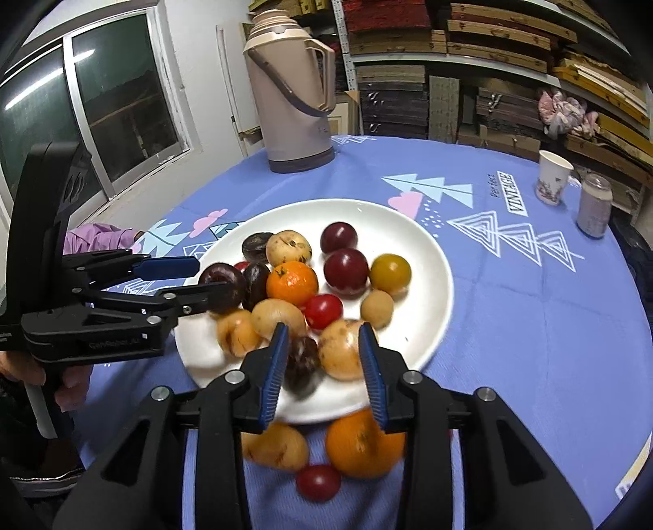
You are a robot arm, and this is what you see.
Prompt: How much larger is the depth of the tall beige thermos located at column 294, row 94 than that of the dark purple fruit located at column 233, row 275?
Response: 186 mm behind.

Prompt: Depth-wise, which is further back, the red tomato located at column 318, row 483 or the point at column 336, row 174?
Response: It's the point at column 336, row 174.

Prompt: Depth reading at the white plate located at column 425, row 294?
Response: Estimated at 202 mm.

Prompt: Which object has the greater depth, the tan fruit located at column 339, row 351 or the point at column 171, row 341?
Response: The farther one is the point at column 171, row 341.

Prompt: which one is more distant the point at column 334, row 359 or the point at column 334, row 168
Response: It would be the point at column 334, row 168.

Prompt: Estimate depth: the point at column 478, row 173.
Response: Roughly 396 mm.

